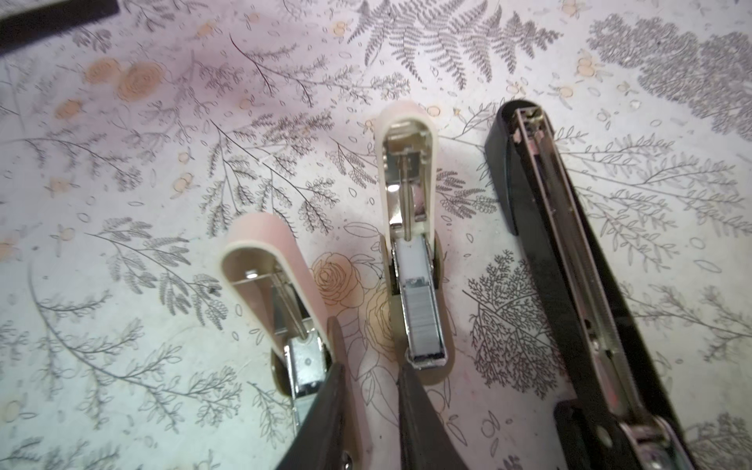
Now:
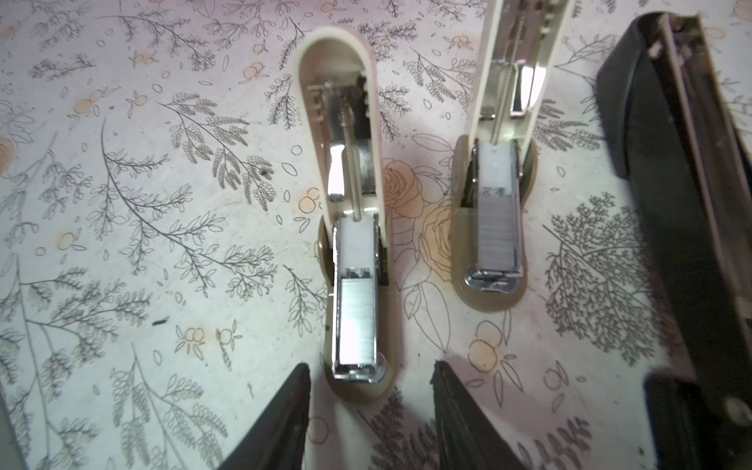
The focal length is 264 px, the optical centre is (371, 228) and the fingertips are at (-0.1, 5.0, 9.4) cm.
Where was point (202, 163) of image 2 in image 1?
[147, 292]
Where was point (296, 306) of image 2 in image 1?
[265, 419]
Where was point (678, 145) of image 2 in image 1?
[540, 222]
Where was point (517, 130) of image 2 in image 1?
[424, 224]
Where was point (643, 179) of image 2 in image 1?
[527, 238]
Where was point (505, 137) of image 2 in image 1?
[416, 230]
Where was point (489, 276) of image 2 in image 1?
[424, 356]
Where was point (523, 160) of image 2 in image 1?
[432, 252]
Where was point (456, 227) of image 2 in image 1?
[393, 309]
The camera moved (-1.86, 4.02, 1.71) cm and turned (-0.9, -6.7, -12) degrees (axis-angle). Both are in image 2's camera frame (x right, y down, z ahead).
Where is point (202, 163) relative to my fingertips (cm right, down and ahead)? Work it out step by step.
Same point in image 1: (147, 292)
Lens distortion: small, but non-square pixels can throw off triangulation
Estimated depth ~ 14.6 cm
Right of the camera ~ -9.4 cm
Down from the camera ~ -3.4 cm
Offset = (right, down, depth) - fingertips = (-9.4, -3.4, 14.6) - (-0.1, 5.0, 9.4) = (-9.3, -8.4, 5.2) cm
If I closed now, would that point be between the fingertips? no
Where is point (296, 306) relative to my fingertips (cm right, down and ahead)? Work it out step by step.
Same point in image 1: (265, 419)
Lens distortion: small, but non-square pixels can throw off triangulation
Estimated depth ~ 11.4 cm
Right of the camera ~ -3.2 cm
Down from the camera ~ 3.1 cm
Offset = (right, down, depth) - fingertips = (-3.2, 3.1, 11.4) - (-0.1, 5.0, 9.4) = (-3.1, -1.9, 2.0) cm
If I closed now, would that point be between the fingertips? no
